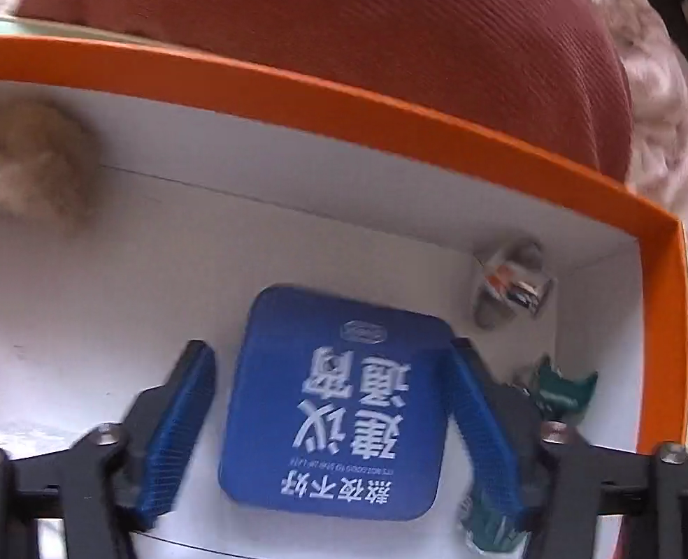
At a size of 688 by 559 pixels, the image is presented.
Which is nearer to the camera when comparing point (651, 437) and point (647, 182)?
point (651, 437)

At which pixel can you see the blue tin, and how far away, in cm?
(338, 407), 10.7 cm

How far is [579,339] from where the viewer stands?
0.492 ft

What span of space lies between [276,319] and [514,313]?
89 millimetres

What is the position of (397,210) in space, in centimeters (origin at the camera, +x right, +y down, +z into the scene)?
(1.7, -2.2, 13.7)

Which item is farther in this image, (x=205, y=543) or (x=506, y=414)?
(x=205, y=543)

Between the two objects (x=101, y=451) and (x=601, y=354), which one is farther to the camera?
(x=601, y=354)

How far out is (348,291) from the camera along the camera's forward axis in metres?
0.14

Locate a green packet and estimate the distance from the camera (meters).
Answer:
(561, 387), 0.138 meters

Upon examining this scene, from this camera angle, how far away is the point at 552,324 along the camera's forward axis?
159mm

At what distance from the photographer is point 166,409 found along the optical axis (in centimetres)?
8.1

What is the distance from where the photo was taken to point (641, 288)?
0.13 meters

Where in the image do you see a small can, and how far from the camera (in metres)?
(512,283), 0.144 metres

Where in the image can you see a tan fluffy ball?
(24,160)

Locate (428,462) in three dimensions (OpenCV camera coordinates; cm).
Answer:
(2.3, 5.1, 11.0)

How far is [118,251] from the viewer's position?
0.13m

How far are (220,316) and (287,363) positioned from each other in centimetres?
3.5

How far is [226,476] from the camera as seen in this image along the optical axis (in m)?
0.10

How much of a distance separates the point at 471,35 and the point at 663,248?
0.359ft

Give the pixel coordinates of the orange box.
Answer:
(256, 97)

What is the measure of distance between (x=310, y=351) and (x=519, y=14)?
15.9cm

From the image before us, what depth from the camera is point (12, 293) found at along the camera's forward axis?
114 mm
